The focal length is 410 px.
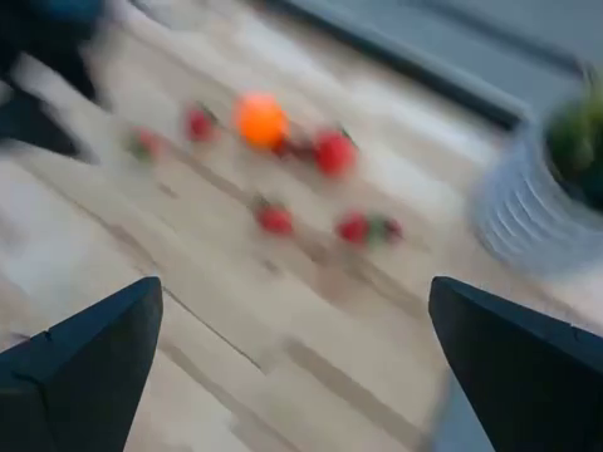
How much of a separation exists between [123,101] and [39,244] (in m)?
0.192

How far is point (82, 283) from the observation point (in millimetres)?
393

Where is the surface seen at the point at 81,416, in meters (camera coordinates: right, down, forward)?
(-0.036, 0.031, 0.064)

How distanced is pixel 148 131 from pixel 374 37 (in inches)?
11.51

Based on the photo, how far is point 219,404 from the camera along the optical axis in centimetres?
36.0

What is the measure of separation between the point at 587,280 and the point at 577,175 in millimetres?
173

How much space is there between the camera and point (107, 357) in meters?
0.072

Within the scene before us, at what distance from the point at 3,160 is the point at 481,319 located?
1.726ft

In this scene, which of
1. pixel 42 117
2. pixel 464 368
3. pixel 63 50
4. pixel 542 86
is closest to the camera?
pixel 464 368

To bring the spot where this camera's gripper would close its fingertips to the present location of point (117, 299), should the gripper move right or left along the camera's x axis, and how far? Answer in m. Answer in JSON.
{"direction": "left", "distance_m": 0.041}

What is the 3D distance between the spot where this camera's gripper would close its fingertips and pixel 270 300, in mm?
292

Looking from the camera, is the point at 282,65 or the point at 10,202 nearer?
the point at 10,202

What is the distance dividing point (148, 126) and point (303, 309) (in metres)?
0.273

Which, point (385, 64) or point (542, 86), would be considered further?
point (542, 86)

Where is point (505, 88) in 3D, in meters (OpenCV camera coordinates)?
(0.268, -0.182, 0.559)

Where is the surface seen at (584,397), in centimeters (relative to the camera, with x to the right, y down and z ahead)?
(4.4, 2.7, 6.7)

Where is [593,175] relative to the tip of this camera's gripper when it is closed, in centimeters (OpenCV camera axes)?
(19.2, -5.2, 17.7)

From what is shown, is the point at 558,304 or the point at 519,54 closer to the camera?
the point at 558,304

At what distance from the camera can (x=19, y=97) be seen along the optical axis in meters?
0.253

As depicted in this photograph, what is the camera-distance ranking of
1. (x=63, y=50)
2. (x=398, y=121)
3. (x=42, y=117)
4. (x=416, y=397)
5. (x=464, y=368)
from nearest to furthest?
1. (x=464, y=368)
2. (x=42, y=117)
3. (x=63, y=50)
4. (x=416, y=397)
5. (x=398, y=121)

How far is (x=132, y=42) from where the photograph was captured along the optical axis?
19.93 inches

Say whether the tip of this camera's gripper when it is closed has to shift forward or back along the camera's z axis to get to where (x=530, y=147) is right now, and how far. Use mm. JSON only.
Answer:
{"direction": "forward", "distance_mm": 212}

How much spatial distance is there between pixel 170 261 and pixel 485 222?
12.07 inches

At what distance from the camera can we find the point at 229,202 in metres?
0.430

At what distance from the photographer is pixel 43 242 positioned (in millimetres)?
407

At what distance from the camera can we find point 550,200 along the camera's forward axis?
12.24 inches

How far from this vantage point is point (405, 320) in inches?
15.45
